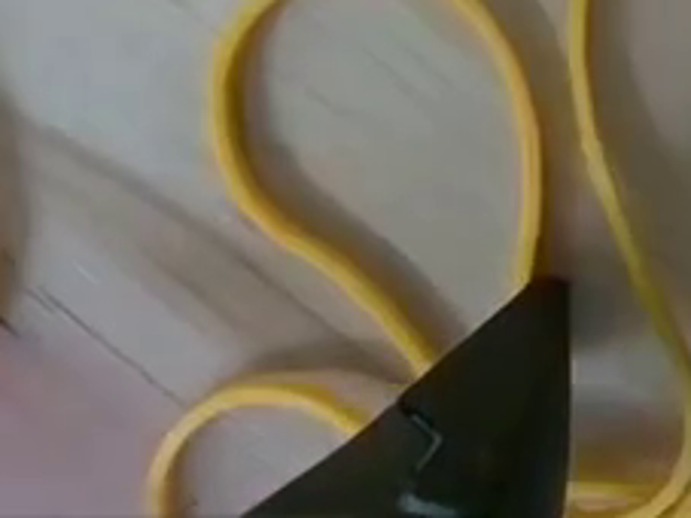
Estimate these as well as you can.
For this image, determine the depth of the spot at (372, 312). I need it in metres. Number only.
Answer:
0.11
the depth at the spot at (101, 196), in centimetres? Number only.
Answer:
12
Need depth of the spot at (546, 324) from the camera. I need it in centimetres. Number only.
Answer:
9
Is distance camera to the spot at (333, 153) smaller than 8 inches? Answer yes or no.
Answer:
Yes.
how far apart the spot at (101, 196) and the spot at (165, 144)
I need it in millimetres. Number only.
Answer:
10
